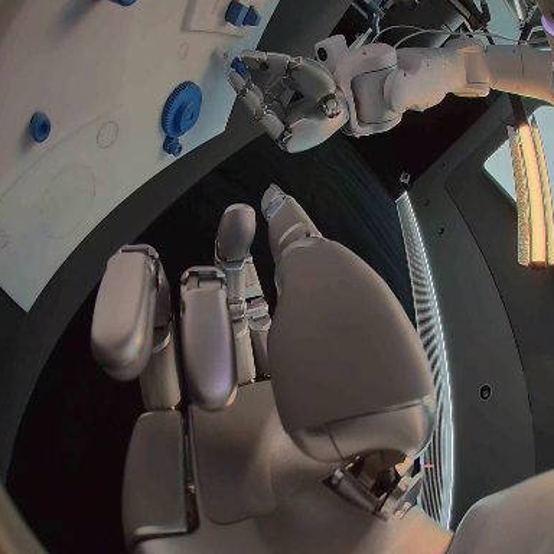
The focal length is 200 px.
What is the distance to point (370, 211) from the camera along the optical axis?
1.864 m

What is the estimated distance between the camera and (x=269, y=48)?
26.0 cm

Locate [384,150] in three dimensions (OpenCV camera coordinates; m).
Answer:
(1.634, -1.540, 2.426)

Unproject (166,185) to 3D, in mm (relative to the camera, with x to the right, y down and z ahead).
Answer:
(-193, -125, 292)

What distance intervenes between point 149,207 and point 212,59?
20.7cm

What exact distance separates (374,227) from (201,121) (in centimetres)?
191.7

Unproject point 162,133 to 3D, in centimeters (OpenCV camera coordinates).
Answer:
(-14.6, -14.1, 19.3)

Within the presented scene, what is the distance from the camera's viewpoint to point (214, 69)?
19.3cm

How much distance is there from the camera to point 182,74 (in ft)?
0.511

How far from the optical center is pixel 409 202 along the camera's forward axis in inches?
100.19

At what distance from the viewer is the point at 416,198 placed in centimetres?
241.4

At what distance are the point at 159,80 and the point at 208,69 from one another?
80mm

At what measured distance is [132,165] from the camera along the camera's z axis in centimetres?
17.7

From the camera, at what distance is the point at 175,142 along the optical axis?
0.212 meters

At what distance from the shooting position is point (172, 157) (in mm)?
246
